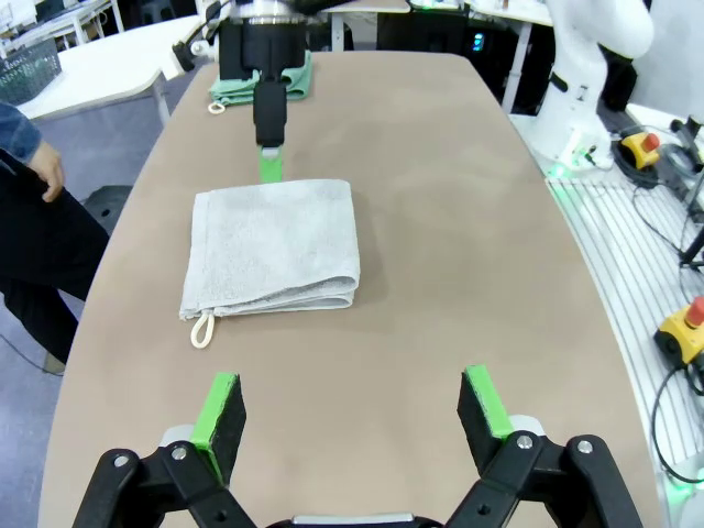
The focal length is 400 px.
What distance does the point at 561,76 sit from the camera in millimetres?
643

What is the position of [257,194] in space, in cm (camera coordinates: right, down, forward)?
(-11.8, -9.8, 49.3)

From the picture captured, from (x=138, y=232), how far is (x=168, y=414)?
25.2cm

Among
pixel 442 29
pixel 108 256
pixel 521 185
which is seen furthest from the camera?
pixel 442 29

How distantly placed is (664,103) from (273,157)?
2.866 m

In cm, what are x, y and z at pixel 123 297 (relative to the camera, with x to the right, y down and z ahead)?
(-25.6, 3.0, 40.0)

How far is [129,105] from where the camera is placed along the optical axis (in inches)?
97.45

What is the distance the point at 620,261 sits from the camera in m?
0.614

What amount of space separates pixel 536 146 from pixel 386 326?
24.91 inches

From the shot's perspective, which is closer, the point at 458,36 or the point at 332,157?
the point at 332,157

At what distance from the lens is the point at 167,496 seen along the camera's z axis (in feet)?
0.275

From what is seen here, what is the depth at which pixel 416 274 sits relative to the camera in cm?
42.1

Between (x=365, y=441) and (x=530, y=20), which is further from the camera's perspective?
(x=530, y=20)

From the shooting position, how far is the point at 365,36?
218.2cm

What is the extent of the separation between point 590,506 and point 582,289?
1.313 feet

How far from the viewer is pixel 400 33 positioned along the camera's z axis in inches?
60.63

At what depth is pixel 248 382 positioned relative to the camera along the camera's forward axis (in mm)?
345

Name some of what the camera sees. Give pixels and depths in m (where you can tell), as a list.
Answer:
- mint green towel (298, 81)
- off-white towel (273, 249): 0.438 m
